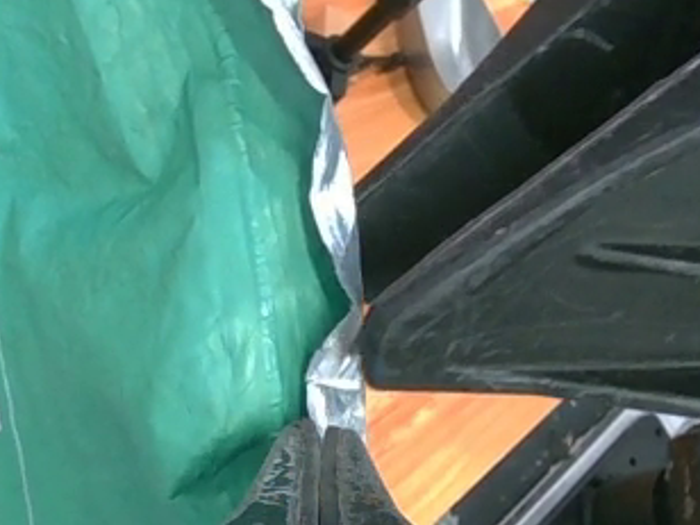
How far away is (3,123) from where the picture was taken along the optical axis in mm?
171

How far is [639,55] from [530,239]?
48 millimetres

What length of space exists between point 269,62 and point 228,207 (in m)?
0.022

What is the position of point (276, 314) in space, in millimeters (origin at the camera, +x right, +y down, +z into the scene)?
(-11, 8, 144)

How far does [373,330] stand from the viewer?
14.6 centimetres

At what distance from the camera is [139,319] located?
0.152m

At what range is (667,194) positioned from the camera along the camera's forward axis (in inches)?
5.97

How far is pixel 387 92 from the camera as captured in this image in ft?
2.221

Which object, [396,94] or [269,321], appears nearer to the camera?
[269,321]

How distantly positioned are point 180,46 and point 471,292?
0.058 m

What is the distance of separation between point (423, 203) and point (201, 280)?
0.143 feet

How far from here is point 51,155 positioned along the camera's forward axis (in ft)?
0.551

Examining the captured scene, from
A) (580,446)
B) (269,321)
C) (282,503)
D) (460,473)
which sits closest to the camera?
(282,503)

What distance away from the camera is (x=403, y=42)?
0.684 meters

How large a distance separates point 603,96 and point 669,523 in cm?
45.9

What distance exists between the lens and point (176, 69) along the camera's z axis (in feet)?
0.499

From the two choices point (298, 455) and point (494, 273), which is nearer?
point (298, 455)

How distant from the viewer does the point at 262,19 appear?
144 mm

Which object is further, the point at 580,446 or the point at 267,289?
the point at 580,446

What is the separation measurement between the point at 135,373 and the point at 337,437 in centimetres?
3.6

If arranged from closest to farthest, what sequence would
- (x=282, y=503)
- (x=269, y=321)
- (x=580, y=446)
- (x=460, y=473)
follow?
(x=282, y=503), (x=269, y=321), (x=460, y=473), (x=580, y=446)

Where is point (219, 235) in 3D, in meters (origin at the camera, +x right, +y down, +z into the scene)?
(-0.019, -0.004, 0.146)

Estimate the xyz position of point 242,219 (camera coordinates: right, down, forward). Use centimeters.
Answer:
(-1.6, -0.6, 14.5)
